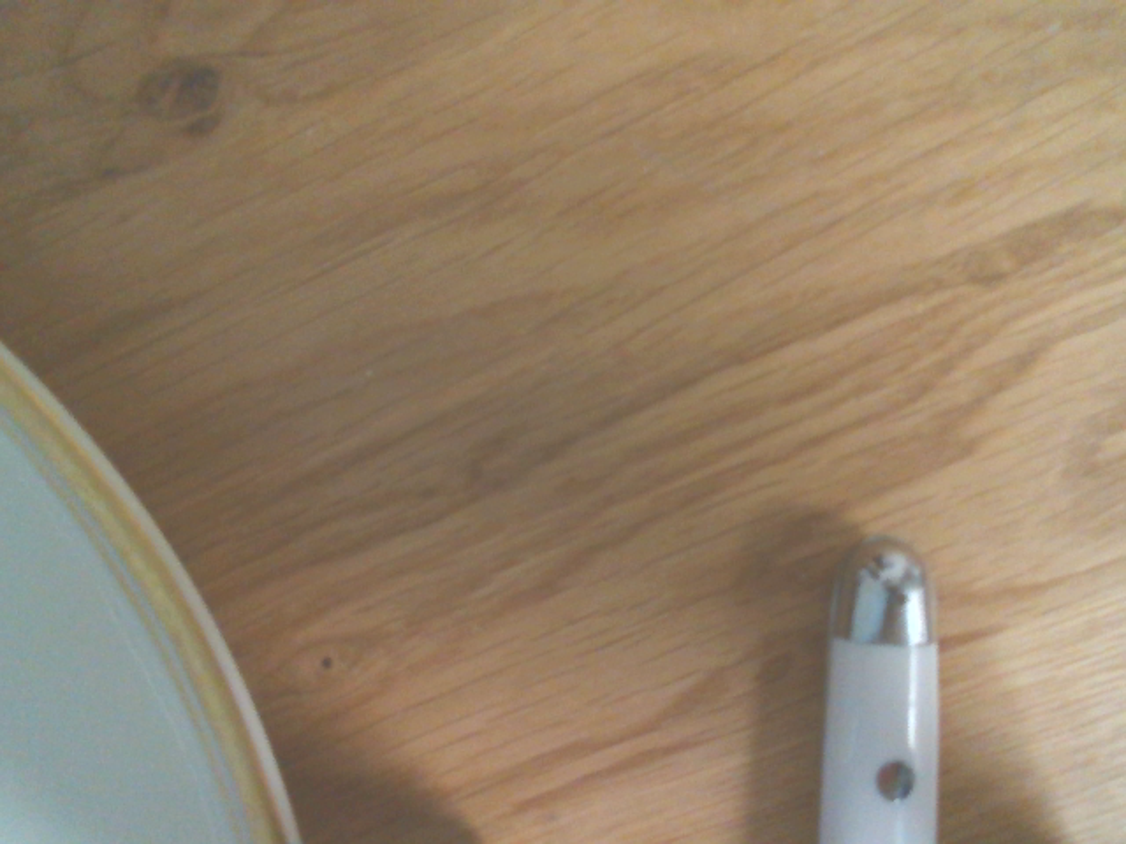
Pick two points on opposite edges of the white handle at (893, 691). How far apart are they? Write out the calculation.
Real size ≈ 1.4 cm
Edge pixels: (826, 691), (938, 691)
Size in the image = 938 − 826 = 112 px
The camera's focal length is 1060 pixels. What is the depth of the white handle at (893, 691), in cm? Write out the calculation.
Depth = focal length × real size ÷ size in the image = 1060 × 1.4 ÷ 112 = 13.2 cm
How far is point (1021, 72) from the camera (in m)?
0.14
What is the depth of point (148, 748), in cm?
12.1
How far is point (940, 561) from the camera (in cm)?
14.2
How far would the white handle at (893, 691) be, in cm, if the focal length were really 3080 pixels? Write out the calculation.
Depth = focal length × real size ÷ size in the image = 3080 × 1.4 ÷ 112 = 38.5 cm
